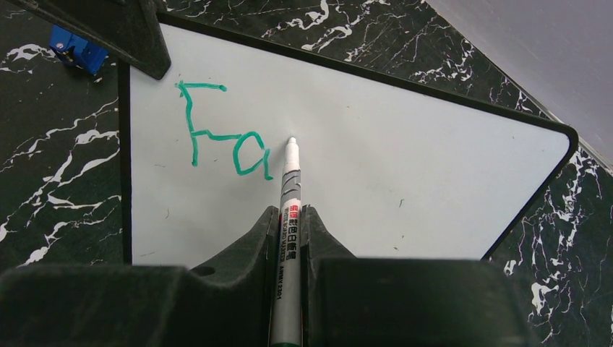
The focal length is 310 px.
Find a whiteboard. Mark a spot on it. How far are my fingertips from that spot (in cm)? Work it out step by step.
Where the fingertips would meet: pixel (290, 214), depth ≈ 14.9 cm
Whiteboard: pixel (426, 169), depth ≈ 22.1 cm
Forward = object depth - fingertip depth = 22.1 - 14.9 = 7.2 cm
Right of the fingertips ≈ 9.2 cm
Down from the fingertips ≈ -2.3 cm
Total distance = sqrt(forward^2 + right^2 + down^2) = sqrt(7.2^2 + 9.2^2 + (-2.3)^2) = 11.9 cm
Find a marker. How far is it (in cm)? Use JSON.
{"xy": [286, 327], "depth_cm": 9.7}
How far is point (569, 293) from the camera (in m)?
0.420
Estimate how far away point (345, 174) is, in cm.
21.5
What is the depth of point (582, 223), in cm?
46.9
